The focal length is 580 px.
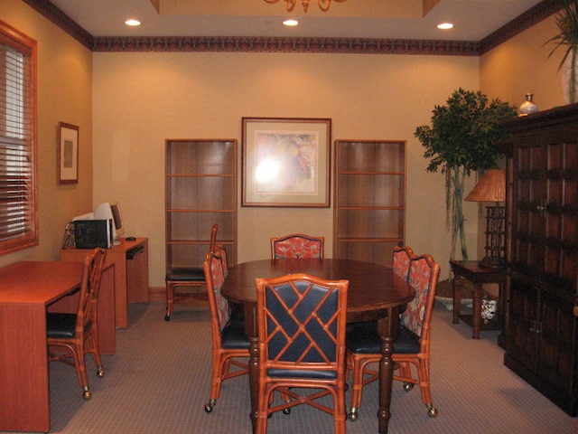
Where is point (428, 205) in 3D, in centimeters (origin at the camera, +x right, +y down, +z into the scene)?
(160, -13, 671)

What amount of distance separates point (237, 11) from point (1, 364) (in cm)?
380

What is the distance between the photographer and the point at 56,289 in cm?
350

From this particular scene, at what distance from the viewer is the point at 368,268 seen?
4.20 meters

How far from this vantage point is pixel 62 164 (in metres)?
5.50

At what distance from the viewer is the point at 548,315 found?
3.76 metres

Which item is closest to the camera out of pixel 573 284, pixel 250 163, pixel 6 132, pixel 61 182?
pixel 573 284

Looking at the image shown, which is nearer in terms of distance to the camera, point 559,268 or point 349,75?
point 559,268

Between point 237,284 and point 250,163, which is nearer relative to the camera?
point 237,284

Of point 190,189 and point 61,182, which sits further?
point 190,189

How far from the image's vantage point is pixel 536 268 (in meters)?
3.96

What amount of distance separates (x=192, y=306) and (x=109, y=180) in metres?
1.69

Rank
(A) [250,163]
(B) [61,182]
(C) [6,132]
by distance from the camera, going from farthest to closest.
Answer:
1. (A) [250,163]
2. (B) [61,182]
3. (C) [6,132]

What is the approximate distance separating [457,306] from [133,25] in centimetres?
426

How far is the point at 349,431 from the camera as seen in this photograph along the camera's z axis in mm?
3330

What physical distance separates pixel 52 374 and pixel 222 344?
1517 millimetres

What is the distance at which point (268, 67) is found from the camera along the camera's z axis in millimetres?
6496

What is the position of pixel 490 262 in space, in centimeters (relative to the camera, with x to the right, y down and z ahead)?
(179, 41, 519)

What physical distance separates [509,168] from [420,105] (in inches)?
79.3

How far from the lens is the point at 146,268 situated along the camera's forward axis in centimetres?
634

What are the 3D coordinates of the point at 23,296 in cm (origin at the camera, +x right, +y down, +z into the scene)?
(-151, 45, 332)

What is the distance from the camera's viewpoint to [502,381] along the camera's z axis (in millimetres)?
4125

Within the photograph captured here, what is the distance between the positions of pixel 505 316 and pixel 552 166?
63.4 inches
